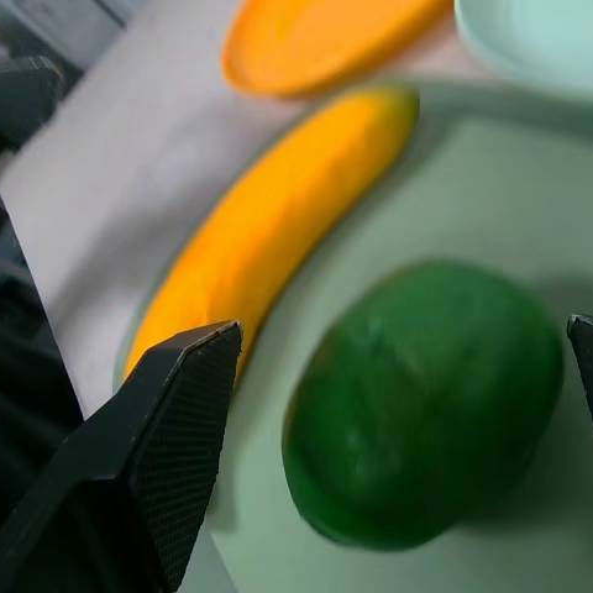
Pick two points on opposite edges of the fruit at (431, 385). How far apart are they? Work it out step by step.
Actual size ≈ 6.0 cm
Endpoints: (352, 544), (489, 272)
Size in pixels = √((489 - 352)² + (544 - 272)²) = 305 px
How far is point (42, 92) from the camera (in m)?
0.190
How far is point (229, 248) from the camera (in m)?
0.179
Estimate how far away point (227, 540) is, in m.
0.154
